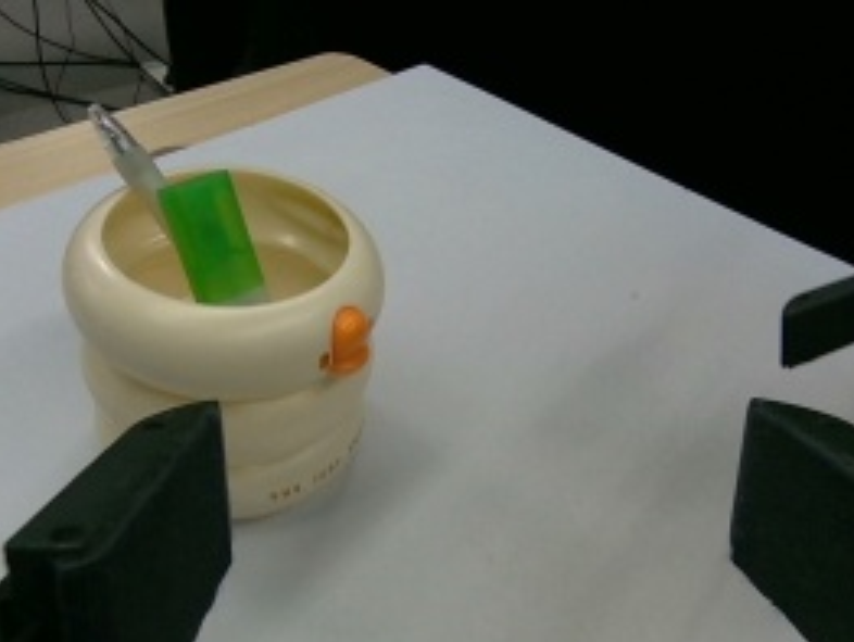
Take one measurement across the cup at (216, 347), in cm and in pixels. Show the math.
Physical size ≈ 9.6 cm
Opposite edges: (86, 373), (377, 317)
Size in pixels = sqrt((377 - 86)^2 + (373 - 317)^2) = 296 px
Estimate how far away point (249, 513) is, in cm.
25.7
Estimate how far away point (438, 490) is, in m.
0.295
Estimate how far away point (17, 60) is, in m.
1.826
